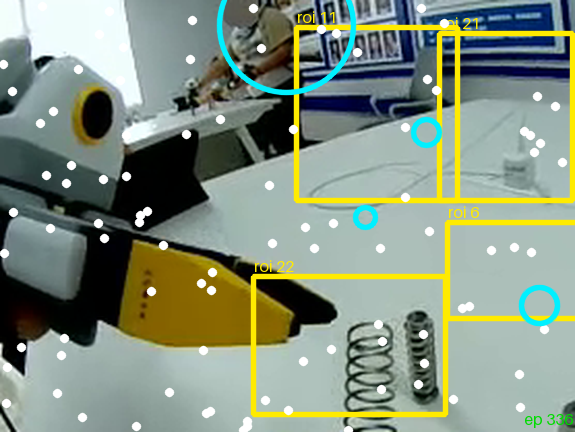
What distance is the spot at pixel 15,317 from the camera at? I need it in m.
0.17 m.
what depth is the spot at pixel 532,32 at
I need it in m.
1.95 m.
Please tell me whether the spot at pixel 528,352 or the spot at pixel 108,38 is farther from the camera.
The spot at pixel 108,38.
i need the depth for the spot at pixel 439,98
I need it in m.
2.79 m.
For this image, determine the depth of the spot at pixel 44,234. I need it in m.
0.13 m.
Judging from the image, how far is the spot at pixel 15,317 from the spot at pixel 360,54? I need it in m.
3.53 m.
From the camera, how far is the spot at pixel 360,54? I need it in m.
3.36 m.
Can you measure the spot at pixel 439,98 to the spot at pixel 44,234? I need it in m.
3.00 m.
